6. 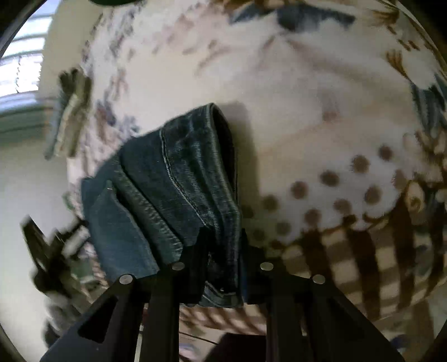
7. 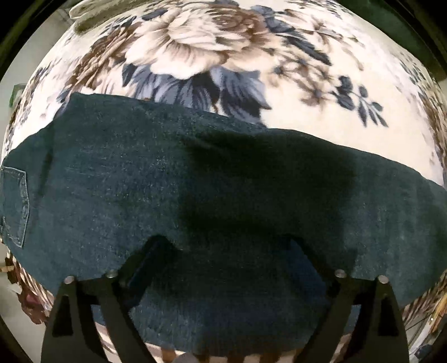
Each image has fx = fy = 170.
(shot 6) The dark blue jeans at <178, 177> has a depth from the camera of 11.3 centimeters.
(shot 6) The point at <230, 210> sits 10.0 centimeters from the camera.
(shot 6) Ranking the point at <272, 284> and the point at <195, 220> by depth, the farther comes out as the point at <195, 220>.
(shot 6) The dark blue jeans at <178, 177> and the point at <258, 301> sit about 8.9 centimeters from each other.
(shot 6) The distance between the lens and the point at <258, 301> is 6.2 centimeters.
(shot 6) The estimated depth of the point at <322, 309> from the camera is 4.4 centimeters.
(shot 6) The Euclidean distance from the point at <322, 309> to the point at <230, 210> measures 7.3 centimeters.
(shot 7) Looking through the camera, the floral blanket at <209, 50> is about 12.2 centimeters away.
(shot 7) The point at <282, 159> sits 11.0 centimeters from the camera.
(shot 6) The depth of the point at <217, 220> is 10.2 centimeters.
